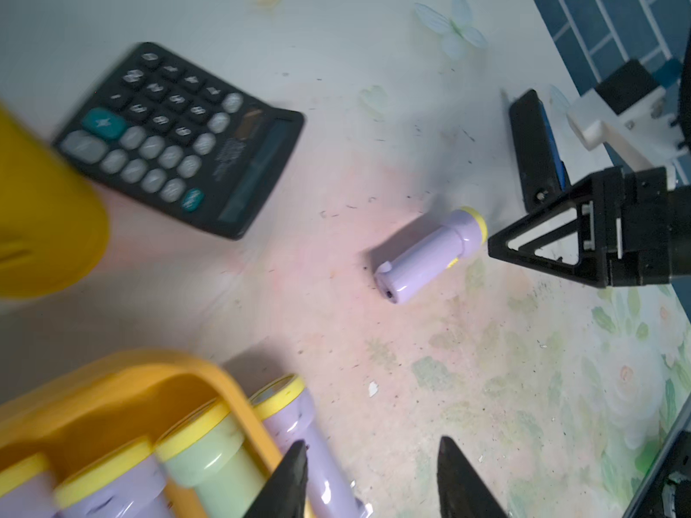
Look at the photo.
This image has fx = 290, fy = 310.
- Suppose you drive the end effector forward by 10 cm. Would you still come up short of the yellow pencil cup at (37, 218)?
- no
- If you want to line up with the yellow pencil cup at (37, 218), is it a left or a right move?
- left
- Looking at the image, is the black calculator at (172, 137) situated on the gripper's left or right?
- left
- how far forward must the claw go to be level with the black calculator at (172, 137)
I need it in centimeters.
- 17.4 cm
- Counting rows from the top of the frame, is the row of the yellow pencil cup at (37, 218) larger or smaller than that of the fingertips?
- smaller
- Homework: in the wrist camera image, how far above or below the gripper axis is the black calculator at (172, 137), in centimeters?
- up by 7.8 cm
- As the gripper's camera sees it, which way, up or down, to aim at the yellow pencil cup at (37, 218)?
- up
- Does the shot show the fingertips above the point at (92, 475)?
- yes
